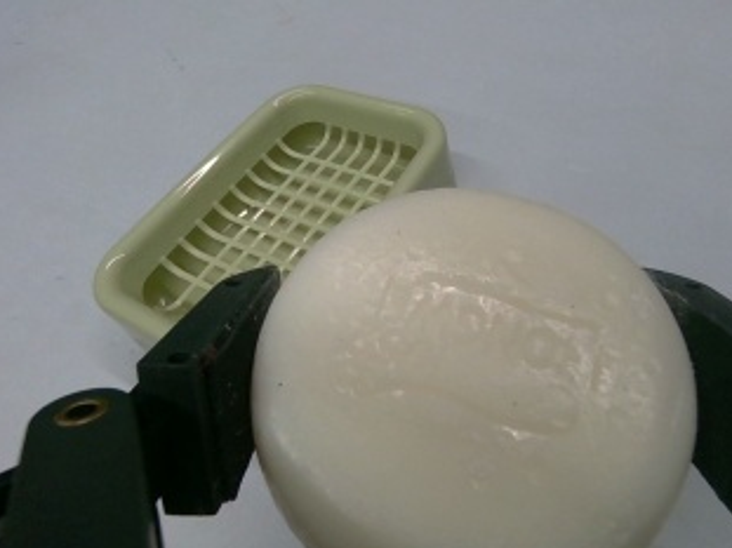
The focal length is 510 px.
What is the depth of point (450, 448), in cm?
6.4
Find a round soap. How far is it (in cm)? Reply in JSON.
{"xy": [474, 386], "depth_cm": 6.7}
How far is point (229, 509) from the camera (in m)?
0.151
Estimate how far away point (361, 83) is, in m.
0.266
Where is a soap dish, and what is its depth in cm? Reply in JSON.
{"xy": [333, 149], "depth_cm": 21.8}
